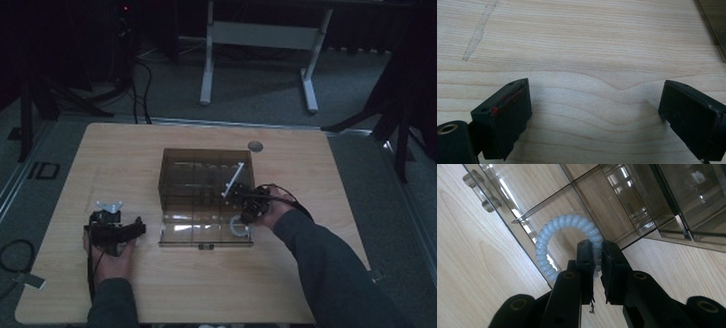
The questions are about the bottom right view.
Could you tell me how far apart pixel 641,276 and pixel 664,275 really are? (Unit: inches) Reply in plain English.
The distance separating pixel 641,276 and pixel 664,275 is roughly 4.9 in.
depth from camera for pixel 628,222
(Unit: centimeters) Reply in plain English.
The distance between the lens and pixel 628,222 is 15.9 cm.
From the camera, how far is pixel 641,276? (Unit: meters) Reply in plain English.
The estimated depth of pixel 641,276 from the camera is 0.072 m.
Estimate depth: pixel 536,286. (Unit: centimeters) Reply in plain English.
The camera sees pixel 536,286 at a depth of 16.4 cm.
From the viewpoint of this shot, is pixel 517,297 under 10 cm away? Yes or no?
Yes
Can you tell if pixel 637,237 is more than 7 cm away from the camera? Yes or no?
Yes
